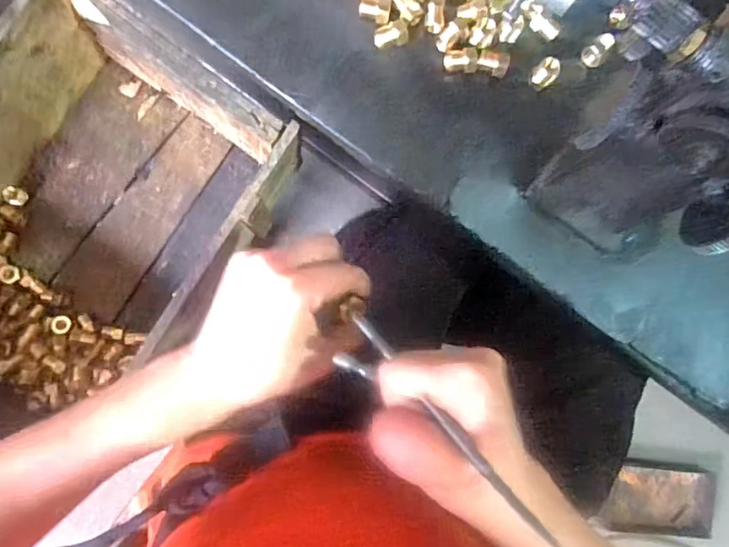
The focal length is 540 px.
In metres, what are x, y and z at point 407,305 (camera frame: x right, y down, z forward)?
(0.045, 0.034, 0.558)

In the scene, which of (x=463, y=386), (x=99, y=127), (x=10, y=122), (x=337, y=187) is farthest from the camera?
(x=337, y=187)

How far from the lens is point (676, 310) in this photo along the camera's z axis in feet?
1.372

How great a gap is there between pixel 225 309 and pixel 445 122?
0.706ft

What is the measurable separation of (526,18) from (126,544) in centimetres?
60.8

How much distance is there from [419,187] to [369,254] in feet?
0.559

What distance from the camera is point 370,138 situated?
40.0cm

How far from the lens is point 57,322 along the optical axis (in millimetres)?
534

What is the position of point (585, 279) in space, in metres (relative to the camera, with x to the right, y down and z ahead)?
(0.172, 0.005, 0.412)

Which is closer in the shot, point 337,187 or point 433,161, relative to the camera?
point 433,161

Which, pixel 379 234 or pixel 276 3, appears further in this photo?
pixel 379 234

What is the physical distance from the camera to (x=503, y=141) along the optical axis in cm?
40.8

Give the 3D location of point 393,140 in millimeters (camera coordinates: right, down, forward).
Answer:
(22, -99, 400)

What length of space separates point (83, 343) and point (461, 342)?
37.3cm

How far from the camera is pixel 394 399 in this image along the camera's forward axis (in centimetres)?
26.7

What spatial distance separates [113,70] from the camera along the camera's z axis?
0.573 m

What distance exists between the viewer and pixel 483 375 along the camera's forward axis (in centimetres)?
25.7

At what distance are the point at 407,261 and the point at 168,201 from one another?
0.259 m

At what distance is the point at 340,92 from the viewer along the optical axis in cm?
39.7

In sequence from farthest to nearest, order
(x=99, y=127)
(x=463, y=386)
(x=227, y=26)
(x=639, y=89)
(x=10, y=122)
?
(x=99, y=127) → (x=10, y=122) → (x=227, y=26) → (x=639, y=89) → (x=463, y=386)

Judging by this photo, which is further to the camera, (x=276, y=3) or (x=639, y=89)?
(x=276, y=3)

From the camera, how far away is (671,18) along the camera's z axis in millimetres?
243

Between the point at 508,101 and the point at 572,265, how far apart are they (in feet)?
0.445
